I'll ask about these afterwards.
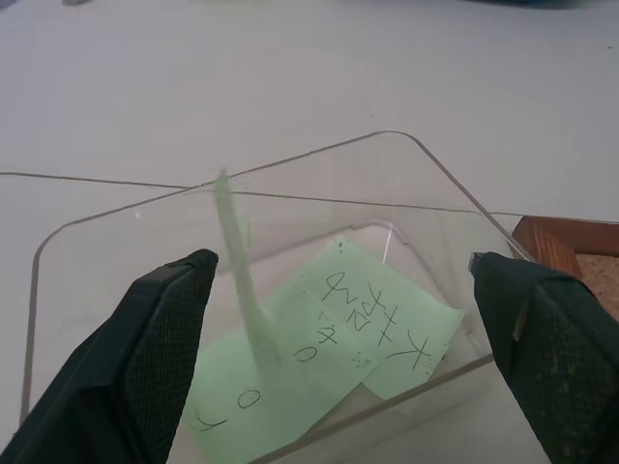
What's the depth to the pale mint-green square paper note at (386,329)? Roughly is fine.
6 in.

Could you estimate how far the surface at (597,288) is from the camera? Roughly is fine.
6 in.

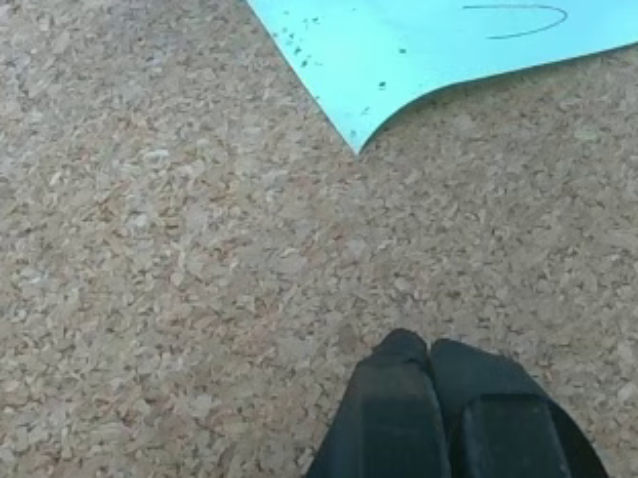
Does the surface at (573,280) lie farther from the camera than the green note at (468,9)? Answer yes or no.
No.

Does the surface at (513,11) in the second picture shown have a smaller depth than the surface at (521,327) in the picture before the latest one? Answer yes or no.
No.

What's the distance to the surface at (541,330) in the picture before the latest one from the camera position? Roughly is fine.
3 in.

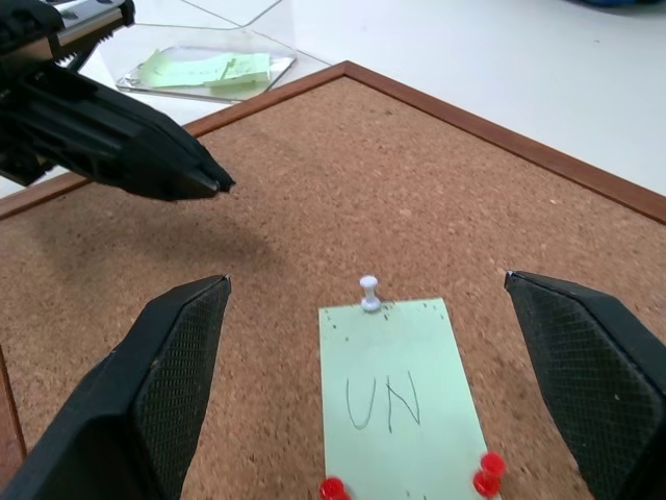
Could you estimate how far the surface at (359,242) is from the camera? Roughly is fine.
8 in.

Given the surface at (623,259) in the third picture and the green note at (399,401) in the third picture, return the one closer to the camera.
The green note at (399,401) in the third picture.

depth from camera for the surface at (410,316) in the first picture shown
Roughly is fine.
6 in.

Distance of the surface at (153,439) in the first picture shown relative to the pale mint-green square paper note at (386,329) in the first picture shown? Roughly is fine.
4 in.

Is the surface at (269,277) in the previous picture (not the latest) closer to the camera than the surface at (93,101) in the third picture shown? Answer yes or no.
Yes.

